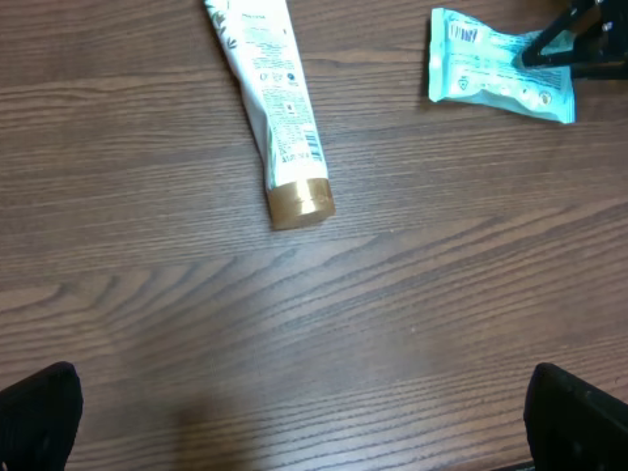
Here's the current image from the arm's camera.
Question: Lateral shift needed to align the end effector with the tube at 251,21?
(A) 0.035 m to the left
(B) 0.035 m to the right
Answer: (A) 0.035 m to the left

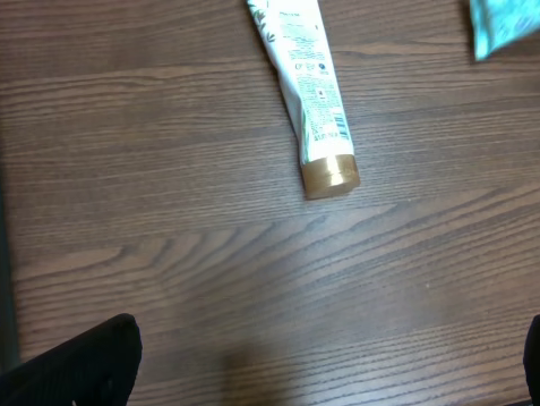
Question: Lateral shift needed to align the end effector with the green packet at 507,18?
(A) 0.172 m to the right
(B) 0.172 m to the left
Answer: (A) 0.172 m to the right

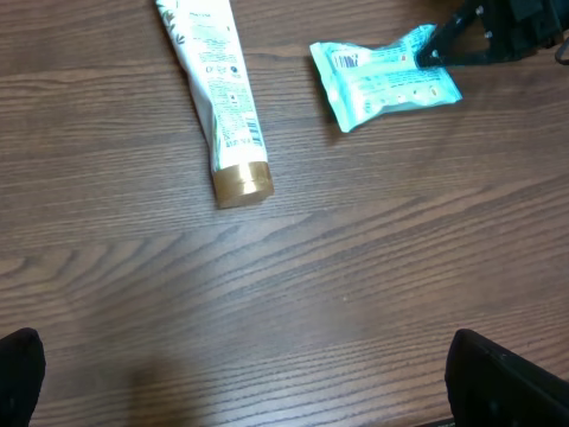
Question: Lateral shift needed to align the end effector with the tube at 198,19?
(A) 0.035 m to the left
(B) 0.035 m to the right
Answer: (A) 0.035 m to the left

